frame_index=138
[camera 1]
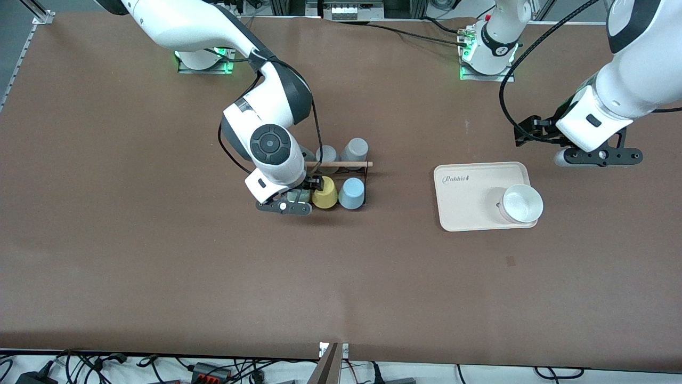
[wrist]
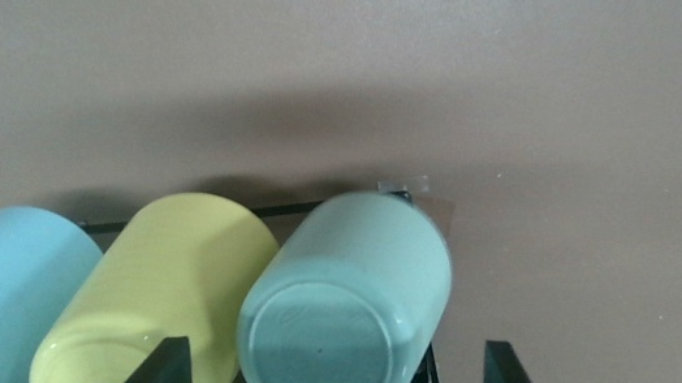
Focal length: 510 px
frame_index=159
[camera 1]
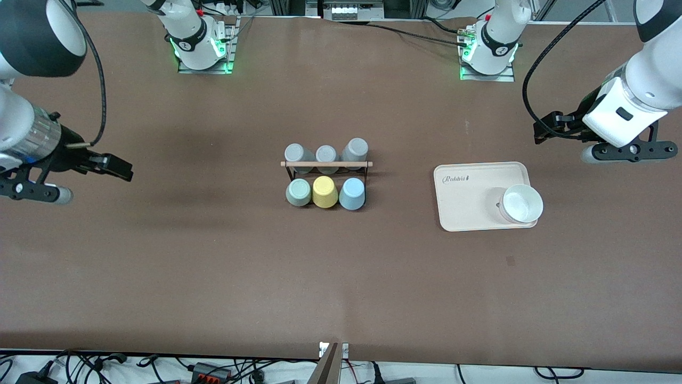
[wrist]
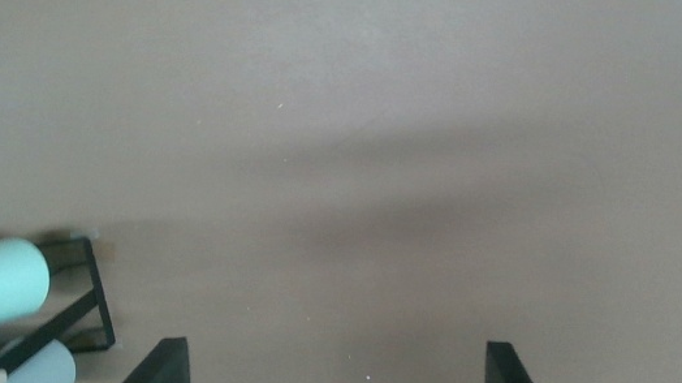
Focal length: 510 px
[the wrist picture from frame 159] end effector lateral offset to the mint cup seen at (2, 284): 31 cm to the left
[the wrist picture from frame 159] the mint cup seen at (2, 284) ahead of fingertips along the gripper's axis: 27 cm
